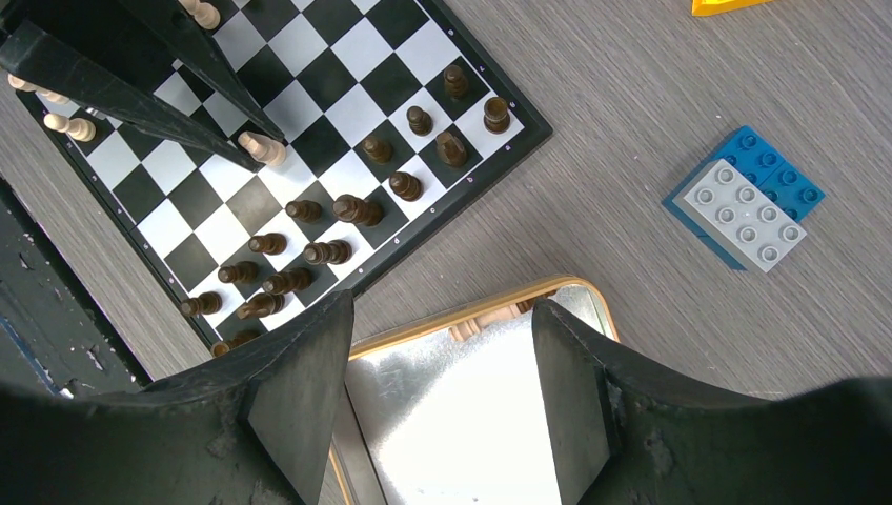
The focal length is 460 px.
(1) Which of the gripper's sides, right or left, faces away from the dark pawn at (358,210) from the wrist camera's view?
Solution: right
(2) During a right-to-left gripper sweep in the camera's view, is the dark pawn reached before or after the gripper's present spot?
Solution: after
